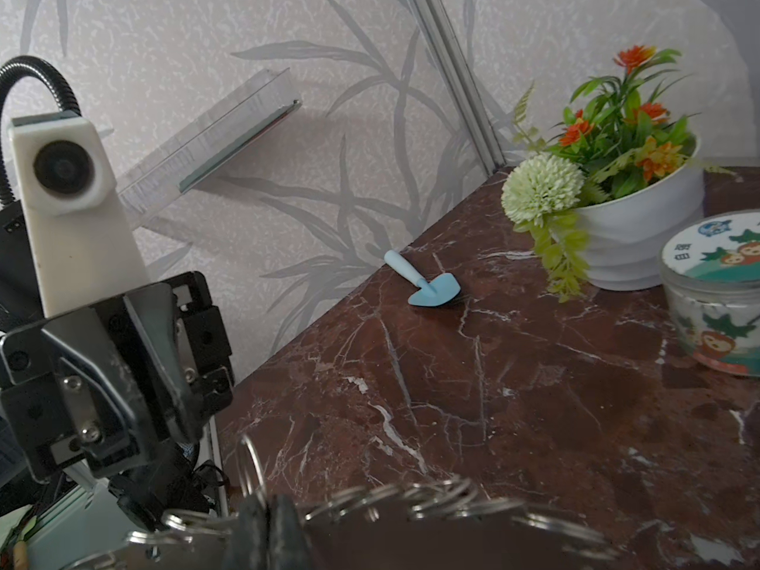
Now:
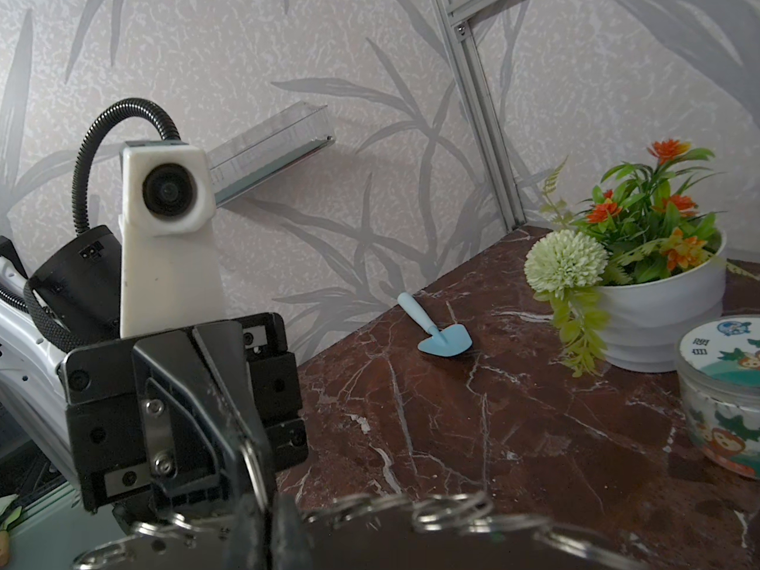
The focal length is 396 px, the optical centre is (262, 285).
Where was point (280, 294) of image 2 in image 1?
[267, 270]
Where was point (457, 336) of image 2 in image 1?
[446, 285]
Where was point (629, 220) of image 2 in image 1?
[601, 136]
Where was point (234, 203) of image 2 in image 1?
[207, 183]
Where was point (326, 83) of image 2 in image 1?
[287, 48]
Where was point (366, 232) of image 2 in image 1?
[346, 195]
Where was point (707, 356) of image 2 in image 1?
[689, 259]
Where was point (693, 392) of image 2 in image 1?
[679, 299]
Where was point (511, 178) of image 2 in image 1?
[486, 120]
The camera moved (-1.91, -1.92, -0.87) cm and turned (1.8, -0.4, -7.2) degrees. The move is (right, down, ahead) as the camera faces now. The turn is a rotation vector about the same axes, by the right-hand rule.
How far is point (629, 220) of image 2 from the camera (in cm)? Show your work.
Same point in image 1: (601, 136)
Lens distortion: small, but non-square pixels can throw off triangulation
Estimated depth ≈ 37.8 cm
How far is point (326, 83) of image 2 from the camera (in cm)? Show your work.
Same point in image 1: (287, 48)
Lens distortion: small, but non-square pixels can throw off triangulation
Estimated depth ≈ 72.2 cm
